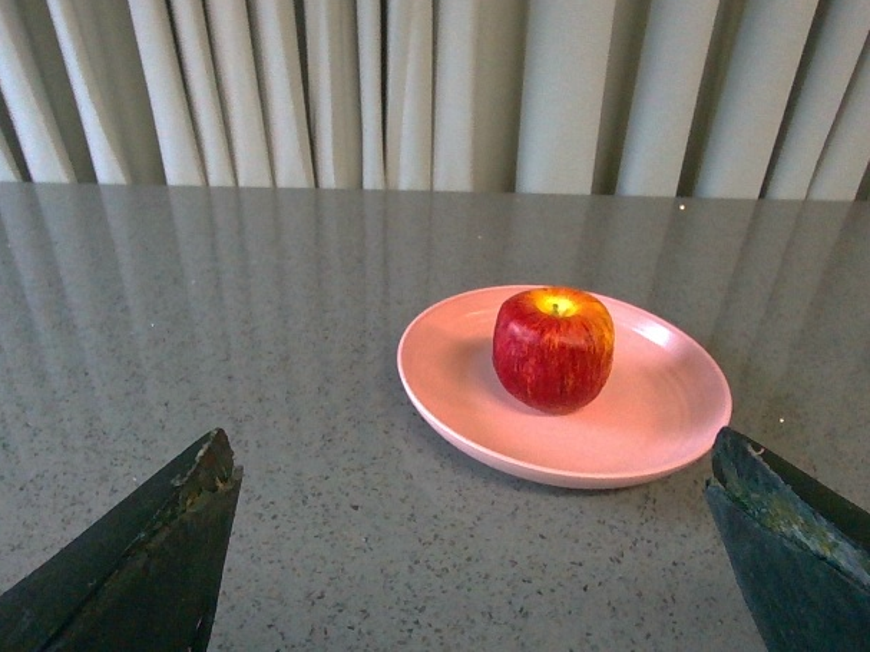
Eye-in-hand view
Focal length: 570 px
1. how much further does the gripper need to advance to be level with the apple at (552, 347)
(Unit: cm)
17.6 centimetres
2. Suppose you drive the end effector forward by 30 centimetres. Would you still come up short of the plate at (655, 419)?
no
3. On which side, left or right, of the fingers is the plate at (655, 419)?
right
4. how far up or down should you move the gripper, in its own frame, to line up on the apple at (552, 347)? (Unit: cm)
down by 9.6 centimetres
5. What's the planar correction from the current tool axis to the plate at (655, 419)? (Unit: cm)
right by 13.5 centimetres; down by 15.0 centimetres
